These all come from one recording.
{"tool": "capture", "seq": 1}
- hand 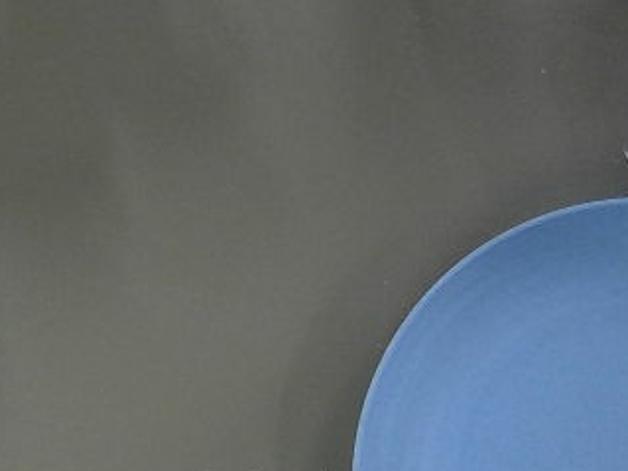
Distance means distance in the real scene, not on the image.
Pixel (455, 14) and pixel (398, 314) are 5.2 inches apart.
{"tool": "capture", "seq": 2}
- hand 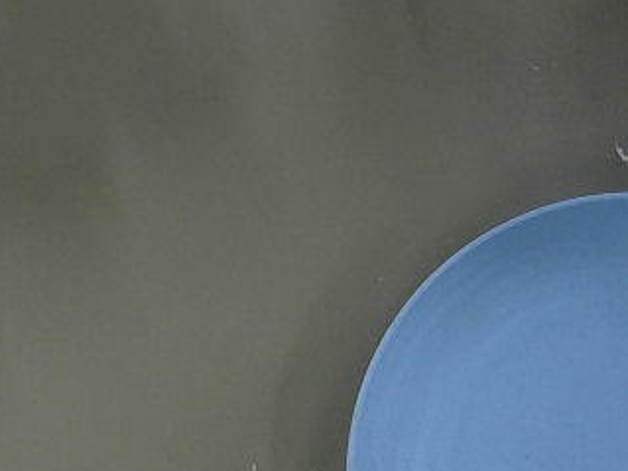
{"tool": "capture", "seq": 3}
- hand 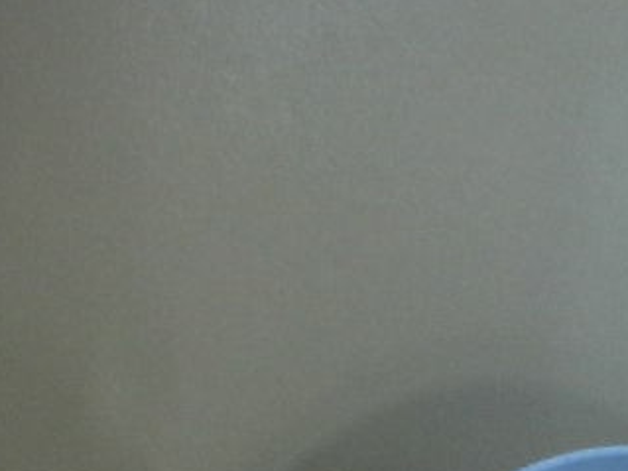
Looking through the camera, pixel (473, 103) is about 10.7 inches away.
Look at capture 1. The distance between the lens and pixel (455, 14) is 16.1 inches.
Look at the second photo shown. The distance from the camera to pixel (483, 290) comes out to 14.9 inches.
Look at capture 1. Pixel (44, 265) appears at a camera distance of 15.0 inches.
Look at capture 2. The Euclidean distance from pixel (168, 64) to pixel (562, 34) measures 6.7 inches.
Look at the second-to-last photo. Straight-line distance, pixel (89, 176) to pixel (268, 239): 3.3 inches.
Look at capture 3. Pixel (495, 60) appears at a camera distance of 11.0 inches.
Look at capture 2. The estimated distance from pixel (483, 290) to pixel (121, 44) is 7.4 inches.
